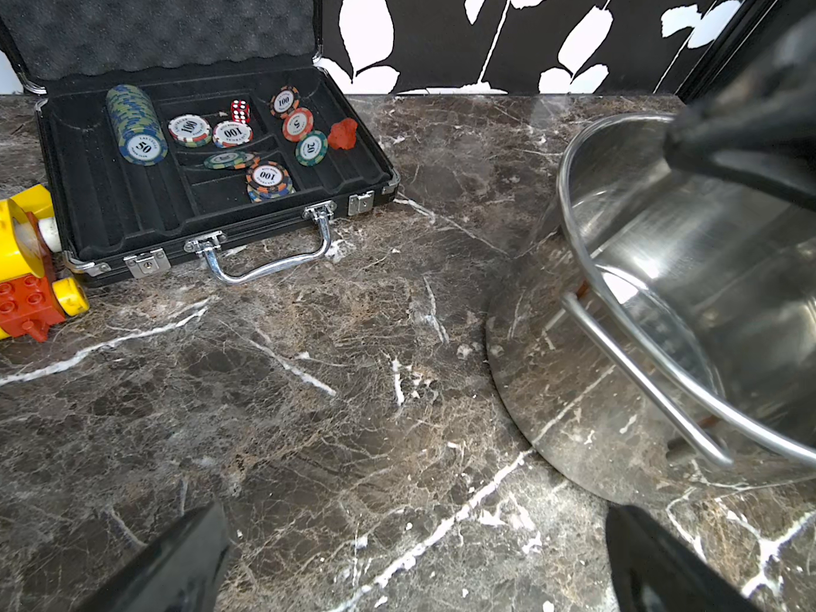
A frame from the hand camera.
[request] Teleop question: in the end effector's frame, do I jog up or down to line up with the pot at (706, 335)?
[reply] Down
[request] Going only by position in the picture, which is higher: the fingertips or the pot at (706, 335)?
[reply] The pot at (706, 335)
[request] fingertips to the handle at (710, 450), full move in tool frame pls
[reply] Right by 0.126 m, down by 0.040 m, forward by 0.059 m
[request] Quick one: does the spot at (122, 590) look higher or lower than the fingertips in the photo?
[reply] Lower
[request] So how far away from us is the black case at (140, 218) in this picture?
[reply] Roughly 0.346 m
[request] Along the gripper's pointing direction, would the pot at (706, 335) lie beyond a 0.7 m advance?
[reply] No
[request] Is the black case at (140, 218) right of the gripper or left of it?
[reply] Left
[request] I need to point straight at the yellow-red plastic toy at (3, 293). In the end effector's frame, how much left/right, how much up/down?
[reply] Left by 0.288 m, down by 0.034 m
